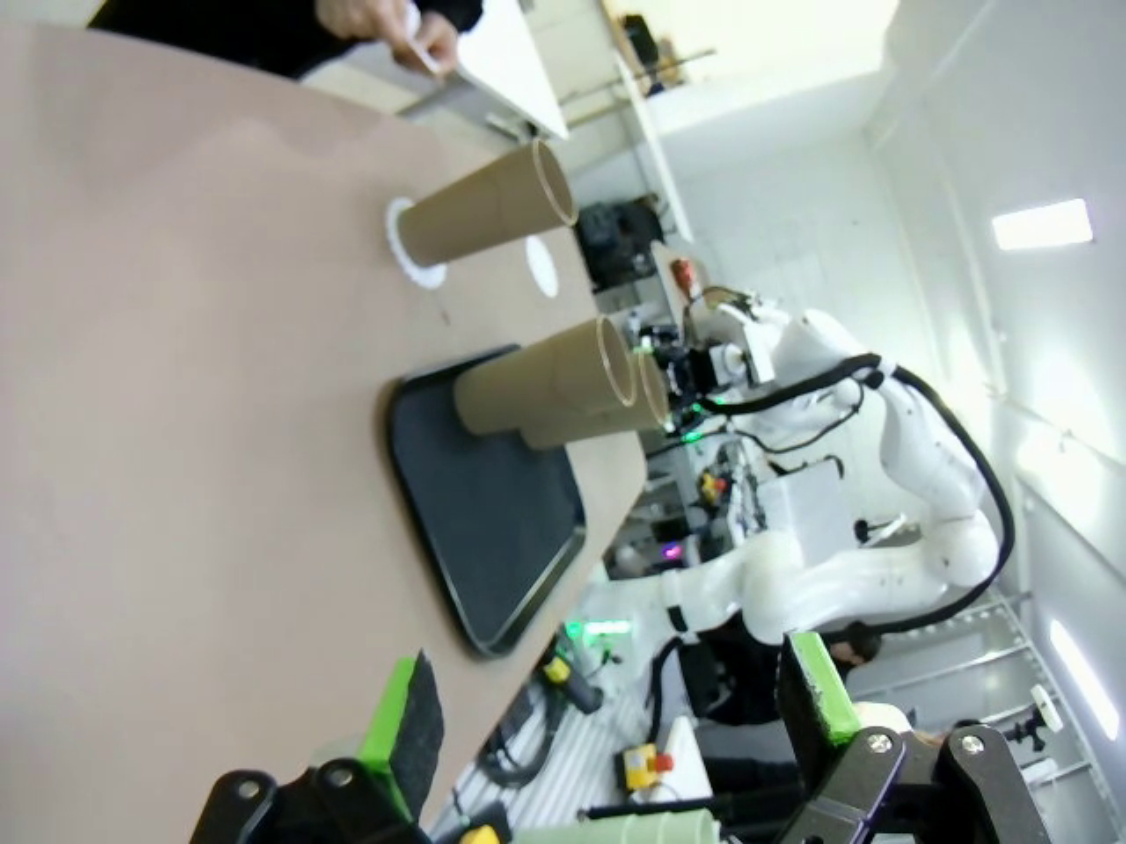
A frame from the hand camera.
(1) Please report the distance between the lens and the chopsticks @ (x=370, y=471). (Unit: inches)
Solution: no chopsticks in view
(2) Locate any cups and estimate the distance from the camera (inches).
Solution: (x=484, y=201), 21.6 inches
